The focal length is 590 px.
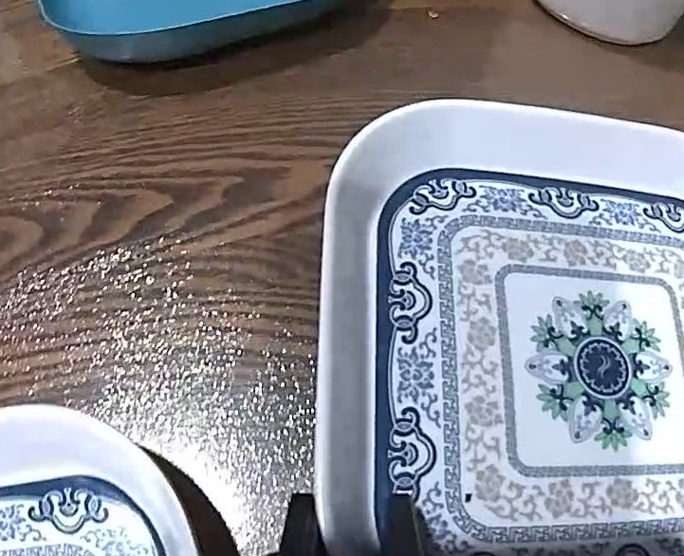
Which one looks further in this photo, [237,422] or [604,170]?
[604,170]

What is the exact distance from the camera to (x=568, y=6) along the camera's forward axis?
0.658 ft

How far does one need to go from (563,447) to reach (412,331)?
0.047m

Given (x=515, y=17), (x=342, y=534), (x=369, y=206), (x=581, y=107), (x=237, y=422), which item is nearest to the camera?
(x=342, y=534)

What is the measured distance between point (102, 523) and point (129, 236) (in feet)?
0.258

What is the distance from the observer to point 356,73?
0.623ft

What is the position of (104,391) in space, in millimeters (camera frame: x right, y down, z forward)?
(-59, 26, 134)

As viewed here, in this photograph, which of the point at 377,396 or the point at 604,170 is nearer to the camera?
the point at 377,396

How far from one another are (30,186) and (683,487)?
0.208 meters

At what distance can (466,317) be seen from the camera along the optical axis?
0.144m

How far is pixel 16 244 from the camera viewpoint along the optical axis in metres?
0.156

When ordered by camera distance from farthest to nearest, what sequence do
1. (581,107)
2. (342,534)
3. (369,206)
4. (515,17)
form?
1. (515,17)
2. (581,107)
3. (369,206)
4. (342,534)

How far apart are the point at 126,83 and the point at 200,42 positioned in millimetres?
33

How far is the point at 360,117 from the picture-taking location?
0.589ft

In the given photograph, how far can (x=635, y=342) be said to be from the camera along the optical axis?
5.56 inches

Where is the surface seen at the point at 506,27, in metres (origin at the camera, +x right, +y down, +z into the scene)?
(0.062, -0.100, 0.208)

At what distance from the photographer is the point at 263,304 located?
14.6 centimetres

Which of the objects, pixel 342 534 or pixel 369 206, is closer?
pixel 342 534

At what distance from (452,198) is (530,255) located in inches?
1.07

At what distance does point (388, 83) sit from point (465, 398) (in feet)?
0.358

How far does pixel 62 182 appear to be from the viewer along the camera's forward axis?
0.167 meters

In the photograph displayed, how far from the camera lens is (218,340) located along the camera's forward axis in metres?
0.141

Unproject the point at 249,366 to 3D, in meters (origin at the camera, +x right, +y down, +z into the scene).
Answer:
(-0.022, 0.021, 0.138)
